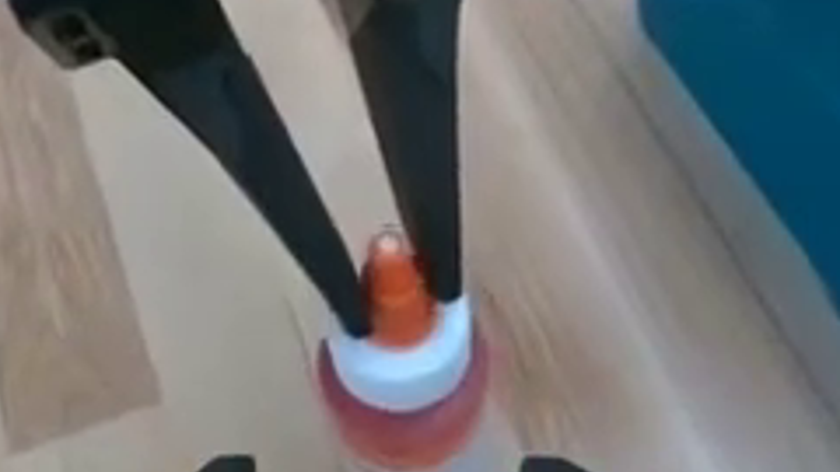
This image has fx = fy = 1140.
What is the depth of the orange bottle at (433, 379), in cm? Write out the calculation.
Physical span ≈ 3.1 cm
Edge pixels: (334, 412), (488, 362)
Span in pixels = sqrt((488 - 334)^2 + (412 - 362)^2) = 162 px
Distance from the camera = focal length * physical span / span in pixels = 1140 * 3.1 / 162 = 21.8 cm
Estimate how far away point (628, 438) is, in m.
0.30
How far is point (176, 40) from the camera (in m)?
0.18
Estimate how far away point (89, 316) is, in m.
0.34
